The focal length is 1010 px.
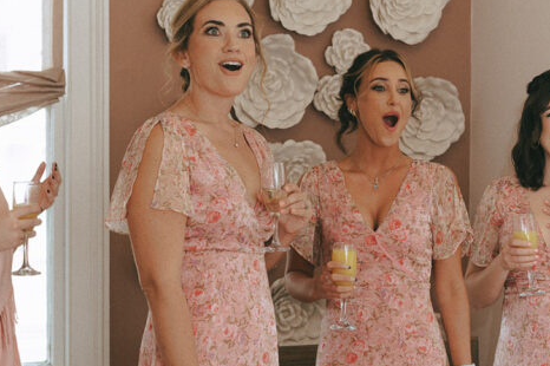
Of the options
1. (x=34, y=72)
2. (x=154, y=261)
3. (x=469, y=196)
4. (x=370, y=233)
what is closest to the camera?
(x=154, y=261)

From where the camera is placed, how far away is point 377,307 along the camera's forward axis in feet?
9.02

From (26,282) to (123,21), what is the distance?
1.14 metres

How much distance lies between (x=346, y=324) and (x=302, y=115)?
1.97 m

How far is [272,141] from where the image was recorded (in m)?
4.48

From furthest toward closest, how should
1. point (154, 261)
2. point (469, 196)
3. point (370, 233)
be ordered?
point (469, 196) → point (370, 233) → point (154, 261)

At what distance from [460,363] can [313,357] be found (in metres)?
1.47

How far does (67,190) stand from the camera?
415 cm

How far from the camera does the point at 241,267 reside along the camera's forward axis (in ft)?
7.69

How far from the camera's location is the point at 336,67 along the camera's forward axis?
179 inches

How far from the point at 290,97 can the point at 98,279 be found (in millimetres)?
1136

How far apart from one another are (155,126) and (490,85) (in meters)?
2.78

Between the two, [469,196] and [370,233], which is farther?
[469,196]

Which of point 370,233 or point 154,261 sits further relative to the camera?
point 370,233

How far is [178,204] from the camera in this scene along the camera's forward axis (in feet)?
7.31

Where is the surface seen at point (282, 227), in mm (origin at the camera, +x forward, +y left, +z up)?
(2474, -19, -108)

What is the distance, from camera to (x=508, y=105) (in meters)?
4.62

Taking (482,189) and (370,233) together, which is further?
(482,189)

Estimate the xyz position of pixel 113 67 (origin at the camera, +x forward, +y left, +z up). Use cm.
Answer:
(420, 65, 47)

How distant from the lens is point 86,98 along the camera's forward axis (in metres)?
4.16

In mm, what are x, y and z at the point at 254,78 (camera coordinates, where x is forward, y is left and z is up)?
(4427, 87, 450)

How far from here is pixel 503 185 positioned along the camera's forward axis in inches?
120

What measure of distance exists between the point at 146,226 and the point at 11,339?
60 centimetres
